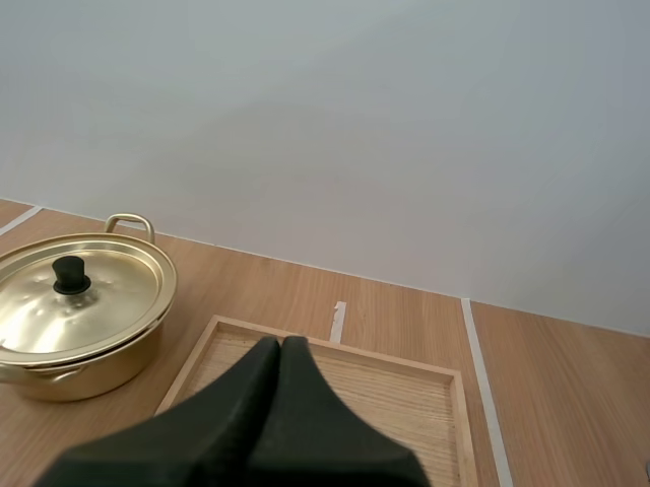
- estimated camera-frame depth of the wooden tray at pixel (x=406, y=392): 38 cm
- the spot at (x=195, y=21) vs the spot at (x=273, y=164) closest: the spot at (x=195, y=21)
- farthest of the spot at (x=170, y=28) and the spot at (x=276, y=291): the spot at (x=276, y=291)
